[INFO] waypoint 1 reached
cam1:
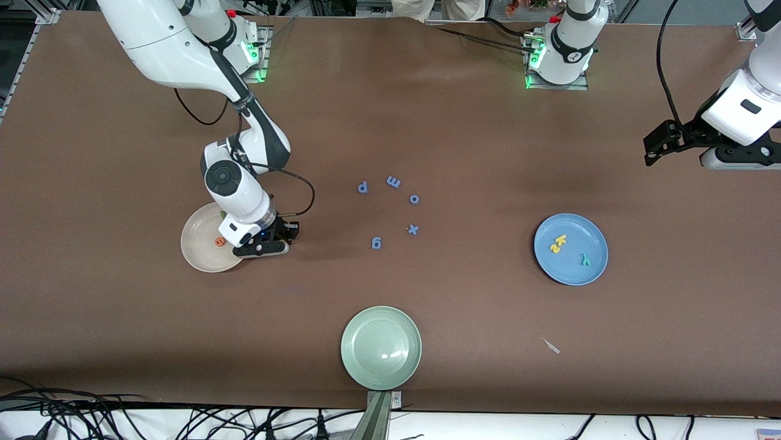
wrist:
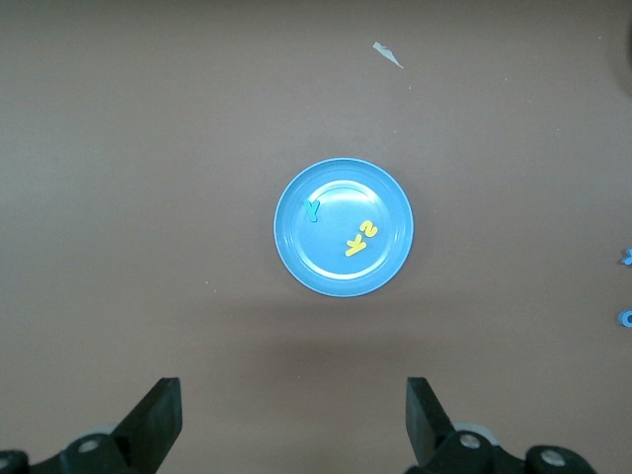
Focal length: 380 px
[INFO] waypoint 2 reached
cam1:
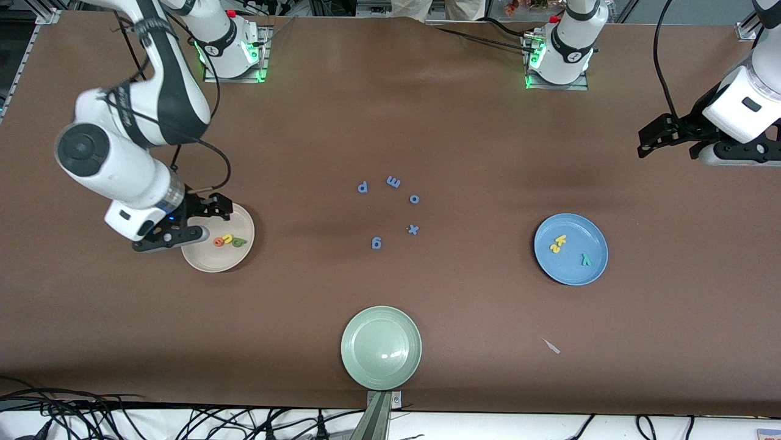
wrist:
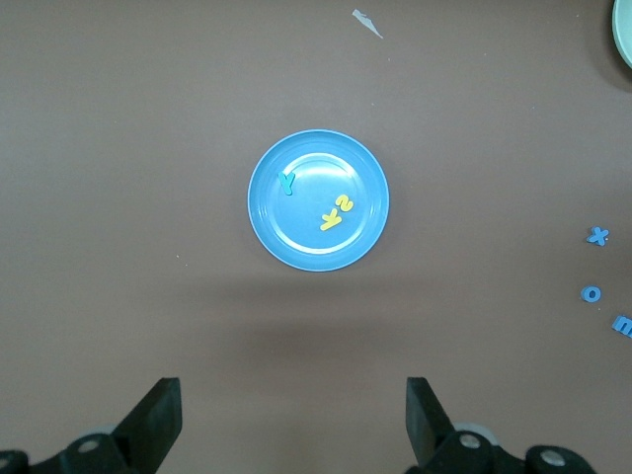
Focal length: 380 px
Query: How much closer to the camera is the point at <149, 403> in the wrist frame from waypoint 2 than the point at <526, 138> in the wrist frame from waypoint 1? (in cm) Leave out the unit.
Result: 41.8
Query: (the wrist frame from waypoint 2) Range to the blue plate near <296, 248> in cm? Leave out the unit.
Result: 55.6
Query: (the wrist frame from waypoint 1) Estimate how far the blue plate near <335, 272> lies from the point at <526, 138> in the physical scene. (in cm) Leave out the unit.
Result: 33.5
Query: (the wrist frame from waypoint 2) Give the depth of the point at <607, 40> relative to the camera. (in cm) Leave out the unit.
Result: 53.7
